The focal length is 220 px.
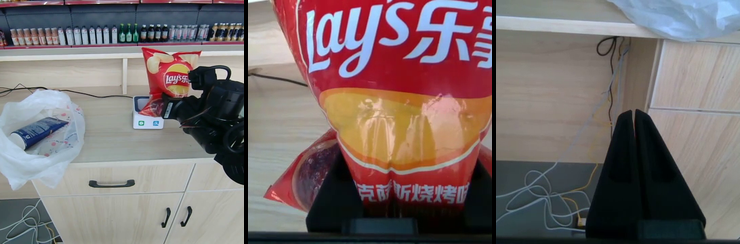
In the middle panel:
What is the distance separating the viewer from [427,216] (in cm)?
6.9

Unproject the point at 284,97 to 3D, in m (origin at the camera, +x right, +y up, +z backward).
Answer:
(-0.154, 0.044, -0.405)

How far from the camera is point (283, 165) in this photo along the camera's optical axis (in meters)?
0.28

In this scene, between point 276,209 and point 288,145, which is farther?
point 288,145

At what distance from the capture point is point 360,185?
69 mm

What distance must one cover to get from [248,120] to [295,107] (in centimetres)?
7.8

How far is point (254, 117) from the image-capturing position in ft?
1.23

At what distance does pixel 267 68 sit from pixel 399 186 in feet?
1.79

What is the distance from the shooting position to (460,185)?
6.5 centimetres

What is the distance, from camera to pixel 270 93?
0.43 meters

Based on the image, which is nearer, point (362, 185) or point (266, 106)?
point (362, 185)

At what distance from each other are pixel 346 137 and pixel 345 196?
0.02m

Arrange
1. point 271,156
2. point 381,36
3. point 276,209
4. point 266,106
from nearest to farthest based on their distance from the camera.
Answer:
point 381,36, point 276,209, point 271,156, point 266,106

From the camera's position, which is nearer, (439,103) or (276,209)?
(439,103)

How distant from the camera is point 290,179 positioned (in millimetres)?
98

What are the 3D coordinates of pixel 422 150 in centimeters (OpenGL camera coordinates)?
(1.5, -0.8, -6.2)

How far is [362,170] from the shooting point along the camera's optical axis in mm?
66

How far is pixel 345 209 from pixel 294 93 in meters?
0.37

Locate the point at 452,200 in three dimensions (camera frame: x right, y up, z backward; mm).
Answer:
(25, -24, -66)

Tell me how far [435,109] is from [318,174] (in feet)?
0.20

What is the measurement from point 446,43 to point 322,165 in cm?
7.2

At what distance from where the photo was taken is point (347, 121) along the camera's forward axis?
65 mm

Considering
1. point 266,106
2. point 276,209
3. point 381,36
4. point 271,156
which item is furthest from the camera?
point 266,106
